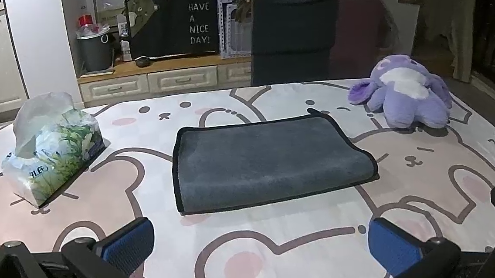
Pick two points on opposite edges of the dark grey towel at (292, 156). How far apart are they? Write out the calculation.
Actual size ≈ 29.9 cm
Edge pixels: (172, 173), (358, 148)
Size in pixels = sqrt((358 - 172)^2 + (173 - 148)^2) = 188 px
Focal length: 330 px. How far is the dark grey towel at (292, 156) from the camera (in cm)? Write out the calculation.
Distance = focal length * actual size / size in pixels = 330 * 29.9 / 188 = 52.5 cm
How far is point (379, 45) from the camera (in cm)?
239.1
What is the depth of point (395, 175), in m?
0.50
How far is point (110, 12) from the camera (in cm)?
216.7
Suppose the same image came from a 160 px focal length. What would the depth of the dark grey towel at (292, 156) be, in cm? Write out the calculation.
Distance = focal length * actual size / size in pixels = 160 * 29.9 / 188 = 25.4 cm
